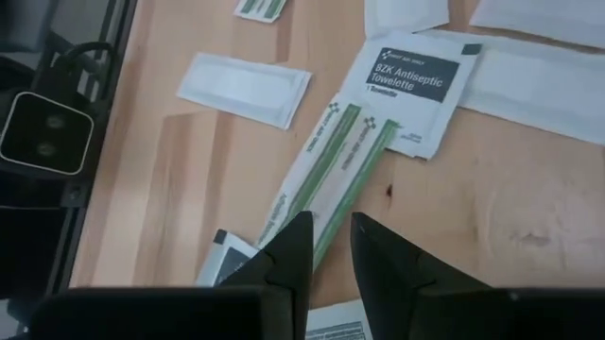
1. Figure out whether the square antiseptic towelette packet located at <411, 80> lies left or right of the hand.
right
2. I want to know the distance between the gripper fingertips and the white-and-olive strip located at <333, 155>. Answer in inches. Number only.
1.7
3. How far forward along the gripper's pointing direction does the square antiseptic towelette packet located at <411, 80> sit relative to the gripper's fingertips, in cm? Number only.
4.6
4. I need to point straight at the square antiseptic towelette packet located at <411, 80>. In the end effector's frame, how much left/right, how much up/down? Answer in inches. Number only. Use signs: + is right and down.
(1.4, -1.8)
